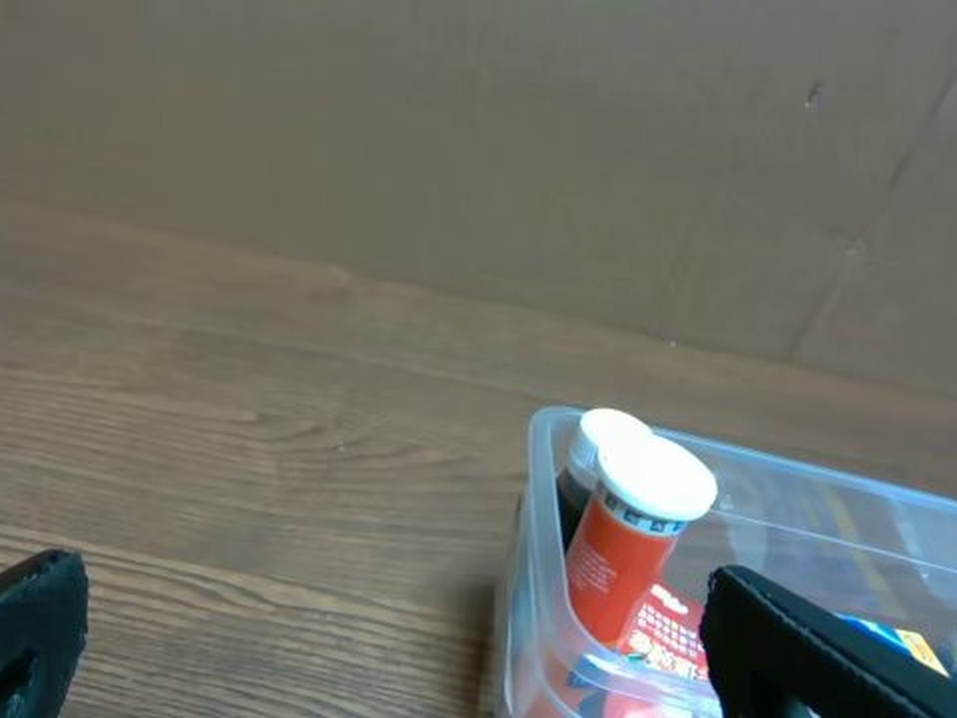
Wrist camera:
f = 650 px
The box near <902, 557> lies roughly 30.5 centimeters from the fingertips.
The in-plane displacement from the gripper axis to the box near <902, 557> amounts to 22.9 centimeters right and 13.4 centimeters down.
